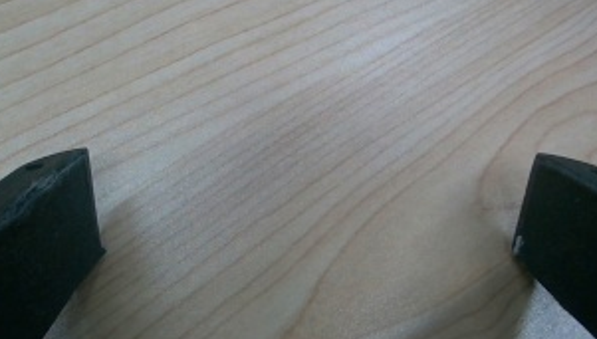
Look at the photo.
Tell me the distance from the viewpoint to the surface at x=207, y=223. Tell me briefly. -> Somewhere near 98 millimeters.
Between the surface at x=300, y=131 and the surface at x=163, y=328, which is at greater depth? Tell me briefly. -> That's the surface at x=300, y=131.
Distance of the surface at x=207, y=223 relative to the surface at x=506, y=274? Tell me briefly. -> I get 67 millimeters.
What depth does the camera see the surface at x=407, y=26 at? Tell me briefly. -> Roughly 124 millimeters from the viewpoint.
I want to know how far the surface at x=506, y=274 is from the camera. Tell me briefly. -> 98 millimeters, roughly.
